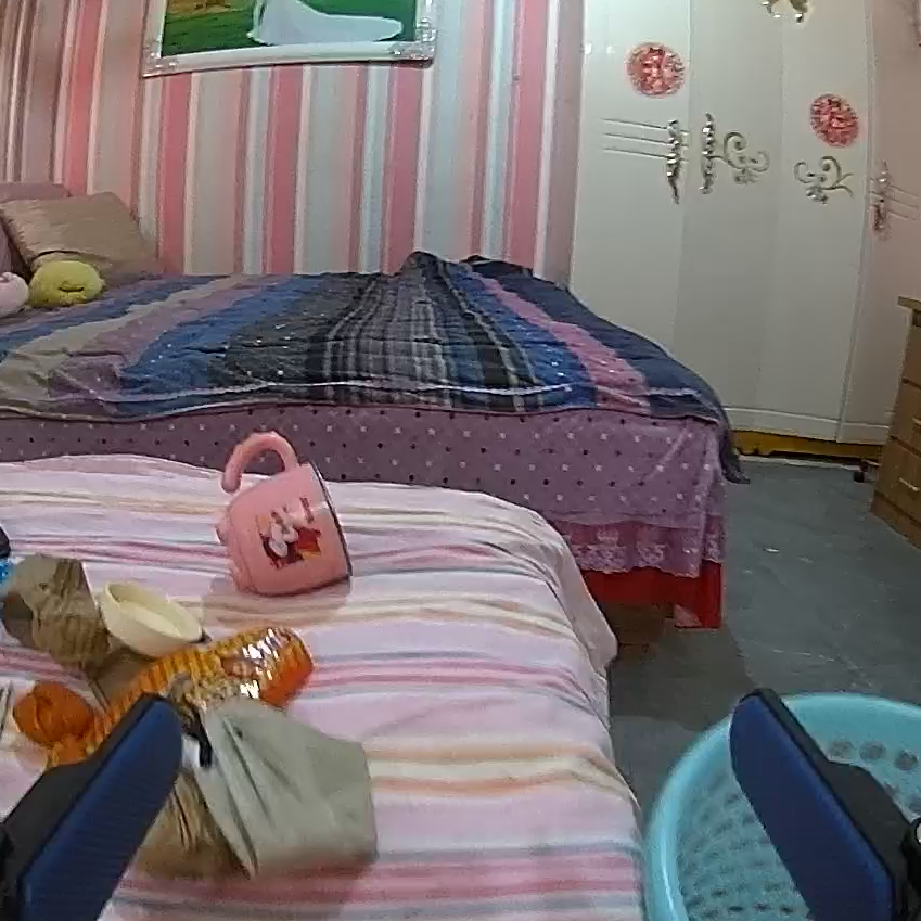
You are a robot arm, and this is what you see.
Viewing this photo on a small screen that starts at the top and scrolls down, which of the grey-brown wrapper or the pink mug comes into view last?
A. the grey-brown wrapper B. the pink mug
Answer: A
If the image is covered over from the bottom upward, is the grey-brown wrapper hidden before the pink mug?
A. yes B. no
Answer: A
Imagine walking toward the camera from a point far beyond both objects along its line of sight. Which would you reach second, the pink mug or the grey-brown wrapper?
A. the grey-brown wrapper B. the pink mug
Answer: A
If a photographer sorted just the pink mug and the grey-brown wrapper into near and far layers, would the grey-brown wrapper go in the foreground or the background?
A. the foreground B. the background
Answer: A
